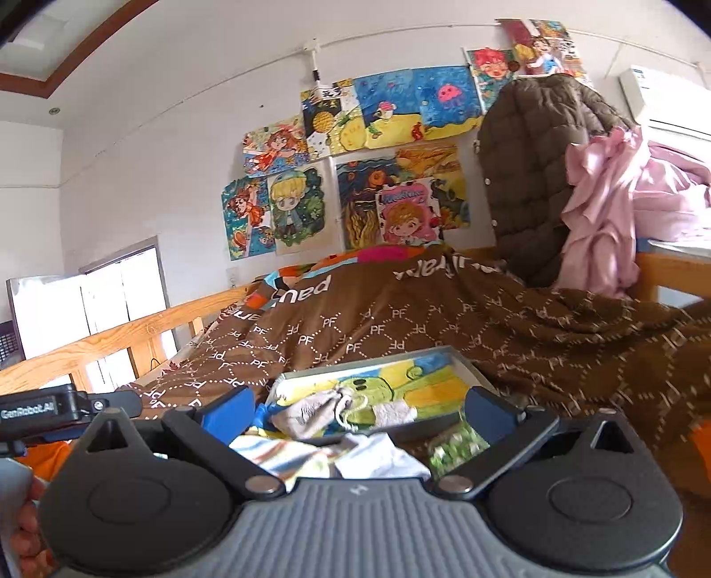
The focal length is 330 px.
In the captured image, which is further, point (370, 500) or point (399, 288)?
point (399, 288)

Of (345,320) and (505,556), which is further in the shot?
(345,320)

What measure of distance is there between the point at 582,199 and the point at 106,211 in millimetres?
2379

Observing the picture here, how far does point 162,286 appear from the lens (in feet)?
5.156

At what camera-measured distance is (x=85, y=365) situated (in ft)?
1.626

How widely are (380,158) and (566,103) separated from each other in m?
0.789

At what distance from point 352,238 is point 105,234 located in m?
1.647

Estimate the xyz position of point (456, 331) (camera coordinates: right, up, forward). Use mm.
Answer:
(212, -47, 703)

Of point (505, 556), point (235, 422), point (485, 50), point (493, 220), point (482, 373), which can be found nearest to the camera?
point (505, 556)

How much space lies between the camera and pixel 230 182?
1.397 metres

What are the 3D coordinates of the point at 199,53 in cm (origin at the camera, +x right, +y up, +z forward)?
(-90.2, 144.2, 126.6)

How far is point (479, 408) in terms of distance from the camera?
11.0 centimetres

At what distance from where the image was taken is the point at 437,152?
3.975ft

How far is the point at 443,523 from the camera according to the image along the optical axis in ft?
0.151

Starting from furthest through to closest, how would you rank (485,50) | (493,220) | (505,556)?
1. (485,50)
2. (493,220)
3. (505,556)

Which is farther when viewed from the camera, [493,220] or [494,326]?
[493,220]

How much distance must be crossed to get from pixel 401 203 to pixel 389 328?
699 mm

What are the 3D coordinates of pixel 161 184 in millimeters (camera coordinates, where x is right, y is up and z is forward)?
(-1082, 680, 1470)

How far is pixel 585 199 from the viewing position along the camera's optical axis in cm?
56.6

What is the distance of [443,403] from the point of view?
1.627 ft

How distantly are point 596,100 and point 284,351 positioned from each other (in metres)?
1.236

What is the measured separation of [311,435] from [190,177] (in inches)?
60.54

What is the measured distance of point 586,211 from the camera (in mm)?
561
